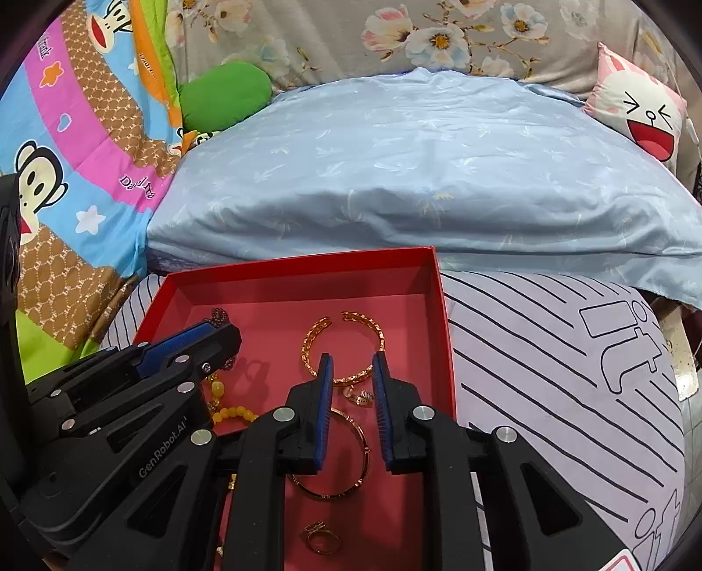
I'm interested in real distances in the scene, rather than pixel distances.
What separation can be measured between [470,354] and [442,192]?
6.46 inches

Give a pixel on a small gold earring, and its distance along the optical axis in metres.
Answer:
[361,398], 0.166 metres

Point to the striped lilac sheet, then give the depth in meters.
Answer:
(549, 374), 0.145 meters

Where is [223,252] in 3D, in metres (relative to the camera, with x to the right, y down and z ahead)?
(-0.180, -0.060, 0.348)

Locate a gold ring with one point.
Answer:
[323, 538]

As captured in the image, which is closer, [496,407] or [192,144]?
[496,407]

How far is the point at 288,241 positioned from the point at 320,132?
0.24 metres

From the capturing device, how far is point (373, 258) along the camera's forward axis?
181 millimetres

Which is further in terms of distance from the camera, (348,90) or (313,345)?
(348,90)

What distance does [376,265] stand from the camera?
0.19m

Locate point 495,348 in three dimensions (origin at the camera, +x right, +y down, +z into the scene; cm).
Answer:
(9.9, 3.6, 16.8)

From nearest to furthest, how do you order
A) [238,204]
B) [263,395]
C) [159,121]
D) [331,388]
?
[331,388], [263,395], [238,204], [159,121]

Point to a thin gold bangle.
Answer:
[347, 461]

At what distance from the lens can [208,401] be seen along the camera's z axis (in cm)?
18.1

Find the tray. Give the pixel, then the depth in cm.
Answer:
(303, 270), 19.8 cm

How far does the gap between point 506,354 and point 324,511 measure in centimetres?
15.5

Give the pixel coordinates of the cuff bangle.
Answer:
(347, 347)

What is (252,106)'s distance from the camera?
28.07 inches

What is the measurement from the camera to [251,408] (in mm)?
175

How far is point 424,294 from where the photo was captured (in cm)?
20.2

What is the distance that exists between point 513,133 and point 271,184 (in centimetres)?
38.4

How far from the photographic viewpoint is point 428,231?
0.908 feet

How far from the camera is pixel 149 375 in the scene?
10.7 cm
